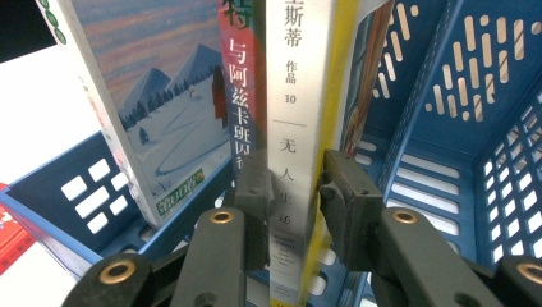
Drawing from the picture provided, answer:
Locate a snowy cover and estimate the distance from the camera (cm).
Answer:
[154,108], 16.8 cm

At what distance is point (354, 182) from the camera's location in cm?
7.9

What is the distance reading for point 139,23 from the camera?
143 millimetres

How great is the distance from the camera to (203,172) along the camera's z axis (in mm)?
233

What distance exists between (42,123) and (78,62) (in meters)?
0.25

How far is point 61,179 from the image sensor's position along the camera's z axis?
155mm

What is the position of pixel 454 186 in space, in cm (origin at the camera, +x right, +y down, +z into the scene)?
(17.4, 2.9, 26.1)

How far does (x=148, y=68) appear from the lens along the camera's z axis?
156 mm

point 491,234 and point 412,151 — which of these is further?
point 412,151

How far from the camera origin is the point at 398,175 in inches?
10.49

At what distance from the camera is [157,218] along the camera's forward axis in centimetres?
20.5

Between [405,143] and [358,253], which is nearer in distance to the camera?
[358,253]

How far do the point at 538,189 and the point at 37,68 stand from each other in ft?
1.91

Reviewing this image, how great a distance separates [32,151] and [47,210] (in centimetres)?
17.7

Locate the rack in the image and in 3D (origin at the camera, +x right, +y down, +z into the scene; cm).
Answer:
(460, 128), at (18.1, -2.5, 26.1)

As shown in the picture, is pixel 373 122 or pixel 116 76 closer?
pixel 116 76

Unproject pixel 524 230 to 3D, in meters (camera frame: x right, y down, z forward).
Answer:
(0.150, 0.045, 0.162)

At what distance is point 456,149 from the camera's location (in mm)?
274

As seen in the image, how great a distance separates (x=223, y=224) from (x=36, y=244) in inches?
8.71
